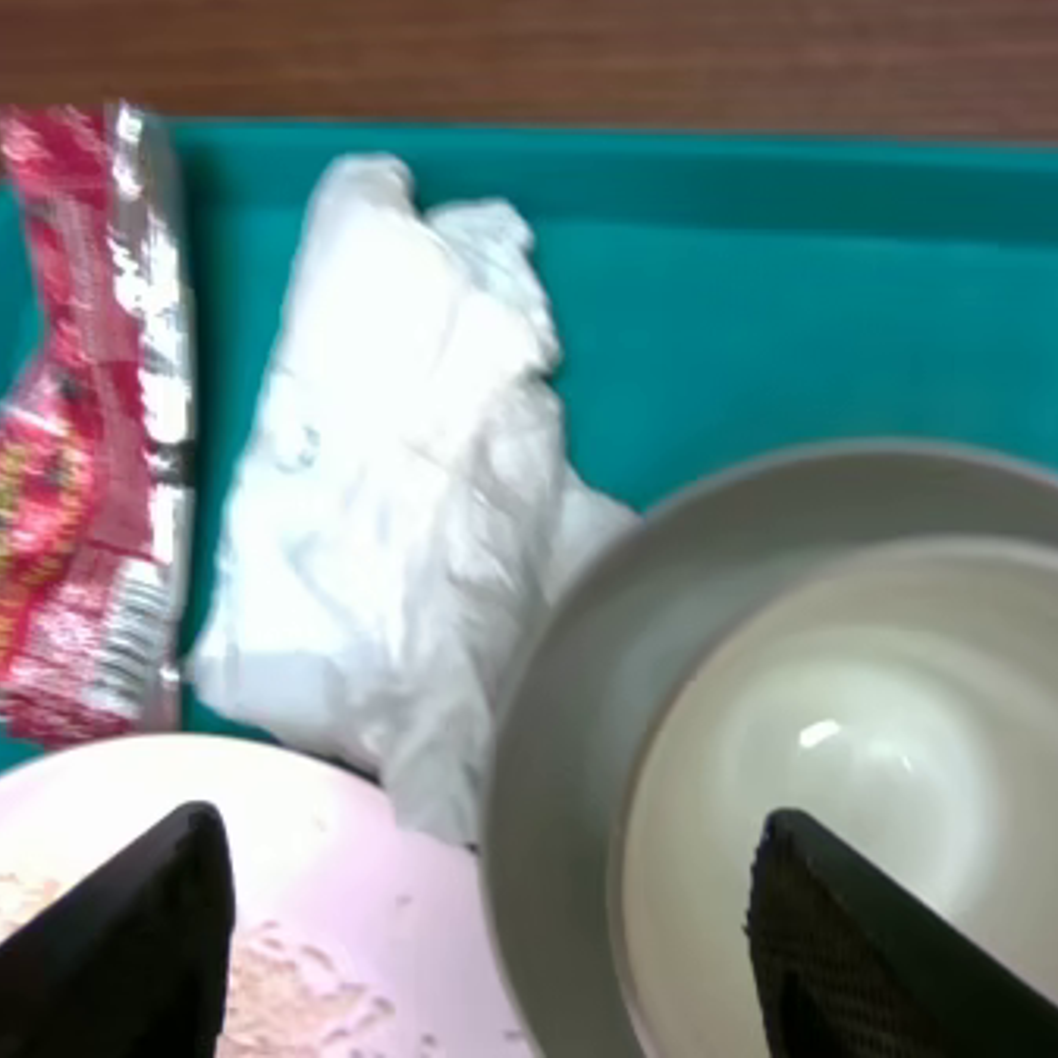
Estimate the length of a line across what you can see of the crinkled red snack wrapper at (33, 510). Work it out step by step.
True span ~ 12.8 cm
Edges: (22, 735), (53, 107)
Apparent span = sqrt((53 - 22)**2 + (735 - 107)**2) = 629 px
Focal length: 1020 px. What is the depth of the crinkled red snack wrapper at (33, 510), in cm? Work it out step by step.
Depth = focal length * true span / apparent span = 1020 * 12.8 / 629 = 20.8 cm
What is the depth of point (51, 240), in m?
0.20
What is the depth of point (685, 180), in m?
0.20
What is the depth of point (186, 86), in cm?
24.5
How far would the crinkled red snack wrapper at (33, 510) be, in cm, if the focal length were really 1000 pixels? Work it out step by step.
Depth = focal length * true span / apparent span = 1000 * 12.8 / 629 = 20.3 cm
